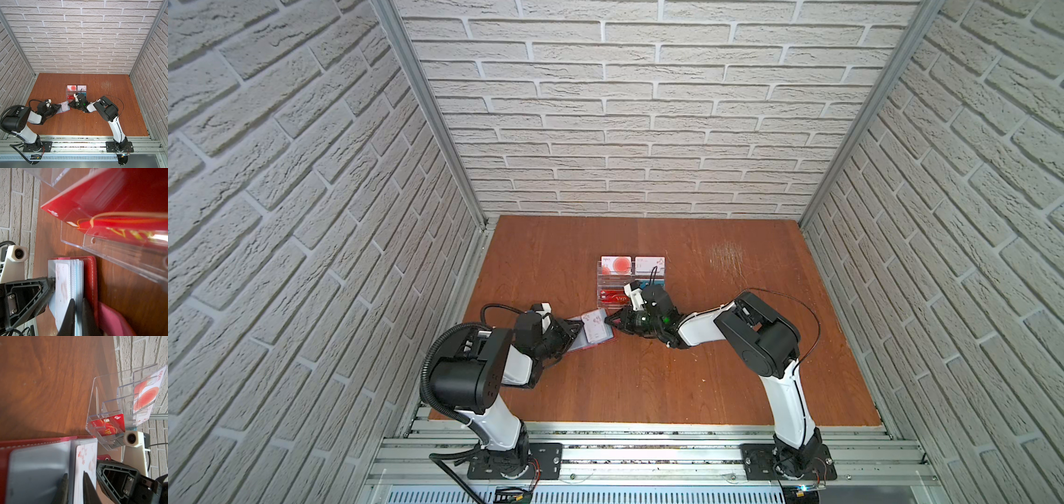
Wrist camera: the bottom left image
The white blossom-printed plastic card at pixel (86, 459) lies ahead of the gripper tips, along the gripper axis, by 2.4 centimetres.
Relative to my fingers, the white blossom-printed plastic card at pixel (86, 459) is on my right.
